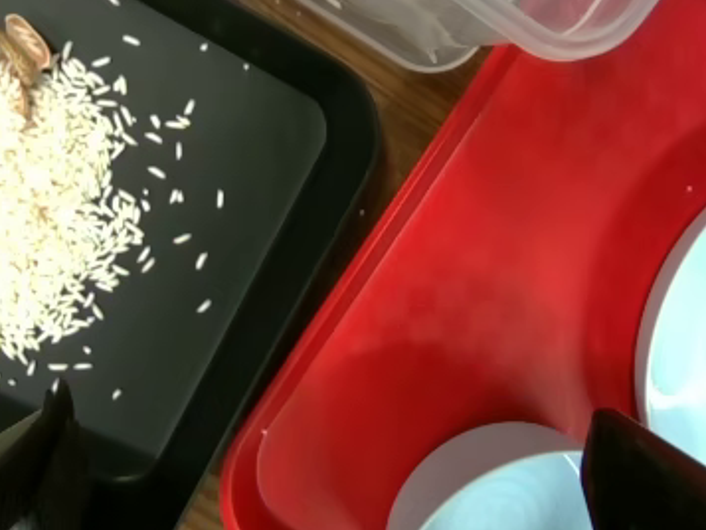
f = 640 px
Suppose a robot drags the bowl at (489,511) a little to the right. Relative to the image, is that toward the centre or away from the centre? Away from the centre.
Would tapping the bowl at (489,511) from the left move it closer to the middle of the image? No.
